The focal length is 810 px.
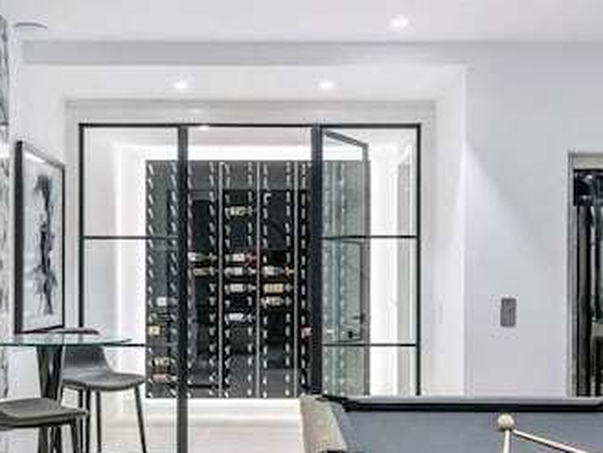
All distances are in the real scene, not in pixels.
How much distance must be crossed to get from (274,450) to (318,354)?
0.72 m

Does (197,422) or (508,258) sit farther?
(197,422)

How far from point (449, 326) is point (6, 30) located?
2992mm

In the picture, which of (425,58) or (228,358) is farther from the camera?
(228,358)

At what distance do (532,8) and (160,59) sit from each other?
79.1 inches

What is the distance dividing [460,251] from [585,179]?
85cm

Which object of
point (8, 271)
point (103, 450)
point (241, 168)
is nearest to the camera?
point (8, 271)

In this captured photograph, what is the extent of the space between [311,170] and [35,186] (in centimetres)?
188

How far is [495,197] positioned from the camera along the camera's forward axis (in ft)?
14.8

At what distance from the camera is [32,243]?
4.59m

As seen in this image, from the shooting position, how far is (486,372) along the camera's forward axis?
14.6 feet

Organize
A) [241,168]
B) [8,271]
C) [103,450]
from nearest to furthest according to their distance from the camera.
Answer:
[8,271]
[103,450]
[241,168]

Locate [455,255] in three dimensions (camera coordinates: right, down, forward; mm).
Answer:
(903, 171, 4809)

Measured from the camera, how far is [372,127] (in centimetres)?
571

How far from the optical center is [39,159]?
474cm

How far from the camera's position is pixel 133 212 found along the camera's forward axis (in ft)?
18.5

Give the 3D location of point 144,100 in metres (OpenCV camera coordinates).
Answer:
(-1.07, -0.86, 5.58)

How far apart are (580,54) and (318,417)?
2.97 m

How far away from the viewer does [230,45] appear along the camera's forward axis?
15.2ft

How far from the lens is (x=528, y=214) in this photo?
4.51 m

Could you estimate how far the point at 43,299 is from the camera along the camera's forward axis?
15.6 ft

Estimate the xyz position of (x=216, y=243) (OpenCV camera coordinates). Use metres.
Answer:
(-0.70, 0.14, 6.59)
